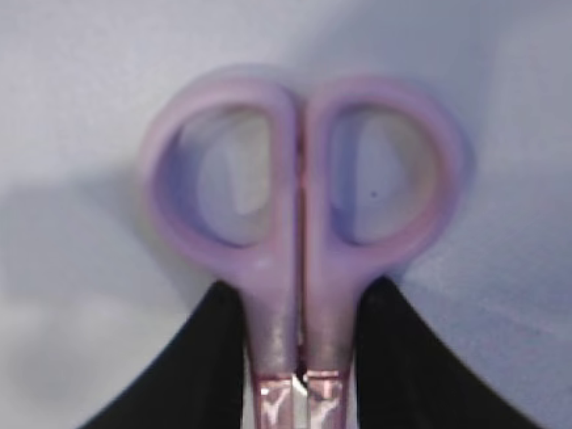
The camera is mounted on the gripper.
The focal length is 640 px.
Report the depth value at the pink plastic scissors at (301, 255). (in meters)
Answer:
Estimated at 0.116 meters.
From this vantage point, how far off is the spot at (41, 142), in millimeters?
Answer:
About 111 millimeters from the camera.
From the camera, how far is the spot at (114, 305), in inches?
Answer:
4.9 inches.
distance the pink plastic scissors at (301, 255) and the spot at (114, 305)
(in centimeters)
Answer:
Around 3.7 centimeters.
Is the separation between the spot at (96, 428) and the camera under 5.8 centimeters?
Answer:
No.
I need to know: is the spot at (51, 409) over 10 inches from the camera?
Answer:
No.
